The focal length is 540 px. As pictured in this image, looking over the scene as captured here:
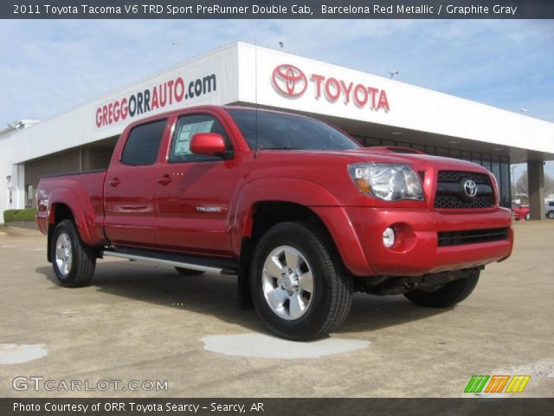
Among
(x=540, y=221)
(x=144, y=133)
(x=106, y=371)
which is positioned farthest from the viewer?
(x=540, y=221)

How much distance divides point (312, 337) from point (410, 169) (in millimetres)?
1431

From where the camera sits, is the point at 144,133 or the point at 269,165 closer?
the point at 269,165

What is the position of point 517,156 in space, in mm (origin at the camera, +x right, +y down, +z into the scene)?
(14479, -3105, 32562)

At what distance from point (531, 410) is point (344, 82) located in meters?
16.2

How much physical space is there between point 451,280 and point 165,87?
15154 mm

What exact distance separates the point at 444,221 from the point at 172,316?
2.68 m

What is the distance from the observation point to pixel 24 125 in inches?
1342

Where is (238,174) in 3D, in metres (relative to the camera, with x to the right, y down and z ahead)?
(-0.33, -0.29, 4.64)

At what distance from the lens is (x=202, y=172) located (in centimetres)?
498

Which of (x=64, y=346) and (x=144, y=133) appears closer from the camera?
(x=64, y=346)

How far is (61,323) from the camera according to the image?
191 inches

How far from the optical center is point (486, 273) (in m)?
8.09

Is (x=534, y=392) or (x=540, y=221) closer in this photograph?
(x=534, y=392)

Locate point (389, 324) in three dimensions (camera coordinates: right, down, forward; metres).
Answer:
(0.98, 1.02, 4.72)

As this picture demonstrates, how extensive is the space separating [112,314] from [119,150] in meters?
2.03

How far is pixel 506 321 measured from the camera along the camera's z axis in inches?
187

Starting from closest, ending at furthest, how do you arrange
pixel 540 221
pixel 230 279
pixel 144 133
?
pixel 144 133
pixel 230 279
pixel 540 221

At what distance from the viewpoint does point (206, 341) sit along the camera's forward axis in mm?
4168

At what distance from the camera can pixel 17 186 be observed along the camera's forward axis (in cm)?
3353

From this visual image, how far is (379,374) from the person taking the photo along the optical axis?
3.33m

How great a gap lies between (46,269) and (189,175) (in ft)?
17.6

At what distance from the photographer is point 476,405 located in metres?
2.84
